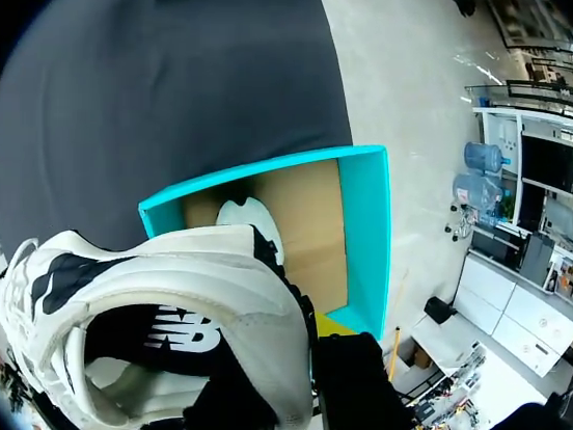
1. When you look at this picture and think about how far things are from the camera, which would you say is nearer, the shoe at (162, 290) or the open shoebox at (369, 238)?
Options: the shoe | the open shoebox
the shoe
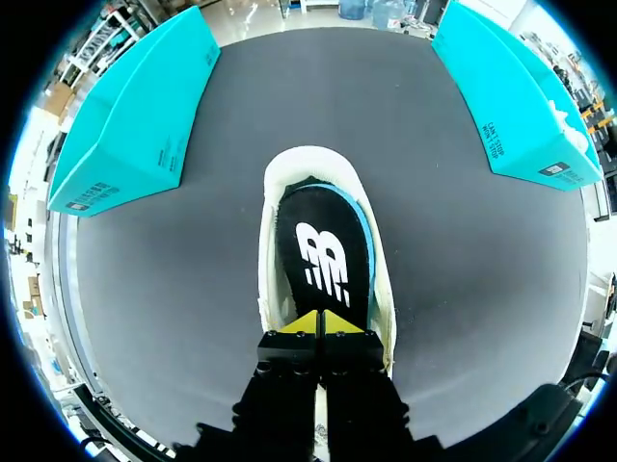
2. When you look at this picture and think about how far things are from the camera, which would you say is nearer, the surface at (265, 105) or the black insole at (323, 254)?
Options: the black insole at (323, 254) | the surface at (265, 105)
the black insole at (323, 254)
